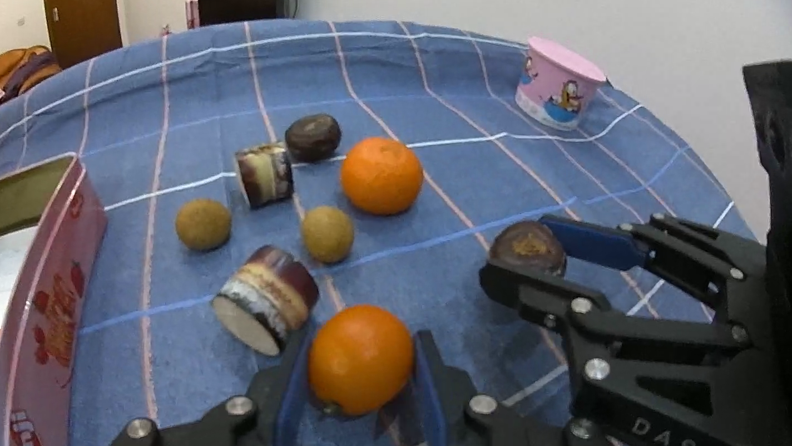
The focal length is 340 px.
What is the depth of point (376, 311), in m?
0.116
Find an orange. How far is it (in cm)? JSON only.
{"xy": [381, 175], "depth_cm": 17.2}
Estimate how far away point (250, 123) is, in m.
0.253
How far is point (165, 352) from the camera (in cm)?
12.3
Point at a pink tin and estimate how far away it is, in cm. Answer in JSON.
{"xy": [560, 82], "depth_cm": 28.3}
